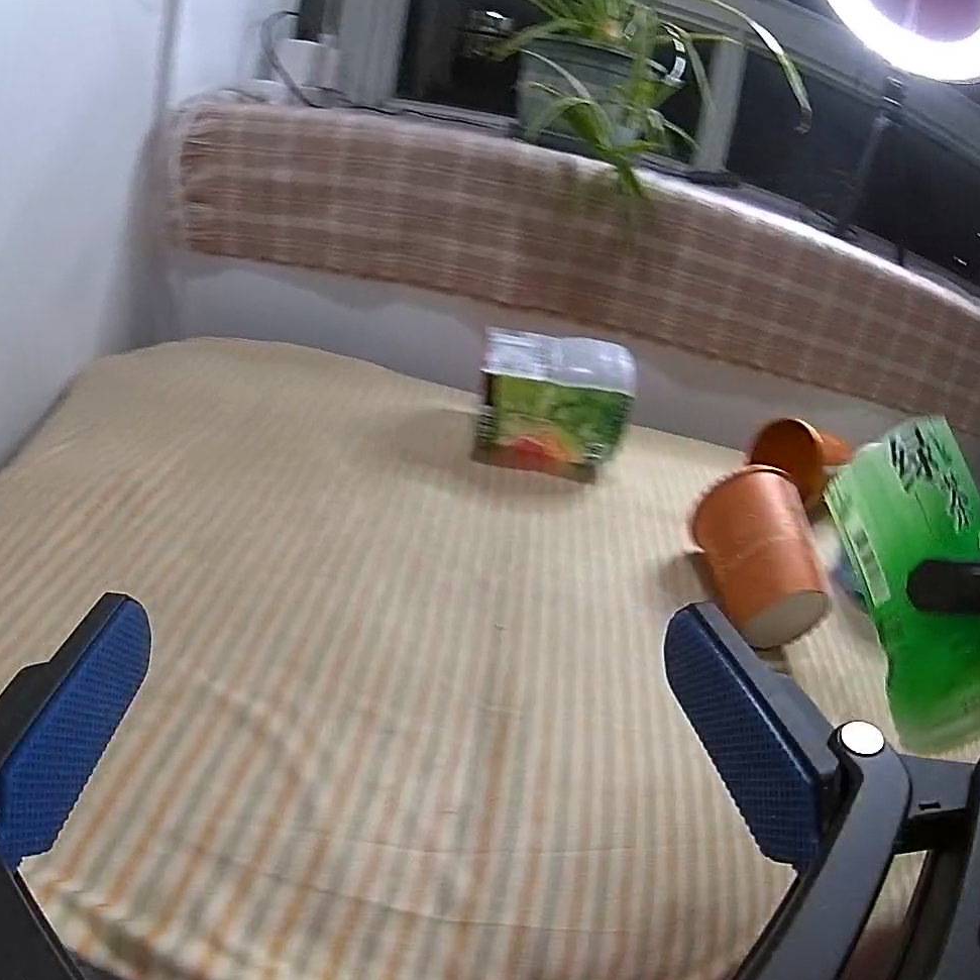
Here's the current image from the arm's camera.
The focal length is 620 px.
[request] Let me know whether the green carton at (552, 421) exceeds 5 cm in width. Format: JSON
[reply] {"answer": true}
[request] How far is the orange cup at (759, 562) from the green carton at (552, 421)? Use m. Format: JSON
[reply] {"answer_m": 0.158}
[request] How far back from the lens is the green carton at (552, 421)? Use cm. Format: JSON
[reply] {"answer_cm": 38.7}
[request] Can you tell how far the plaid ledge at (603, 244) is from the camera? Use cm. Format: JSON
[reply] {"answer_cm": 47.7}
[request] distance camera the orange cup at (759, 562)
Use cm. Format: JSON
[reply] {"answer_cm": 28.0}
